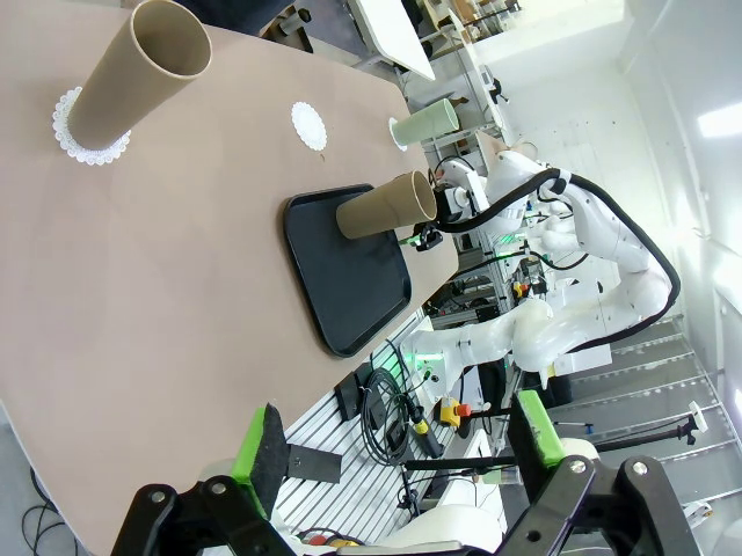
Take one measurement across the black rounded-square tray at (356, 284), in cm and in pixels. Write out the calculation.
Physical span ≈ 26.3 cm
Opposite edges: (325, 191), (373, 335)
Span in the image = √((373 - 325)² + (335 - 191)²) = 152 px
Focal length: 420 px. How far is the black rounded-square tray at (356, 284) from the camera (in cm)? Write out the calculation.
Depth = focal length × physical span / span in the image = 420 × 26.3 / 152 = 72.7 cm
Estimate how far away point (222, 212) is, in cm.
50.6
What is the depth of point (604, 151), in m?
4.202
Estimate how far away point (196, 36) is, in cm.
31.1
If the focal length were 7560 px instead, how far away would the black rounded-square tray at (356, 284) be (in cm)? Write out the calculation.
Depth = focal length × physical span / span in the image = 7560 × 26.3 / 152 = 1308.1 cm
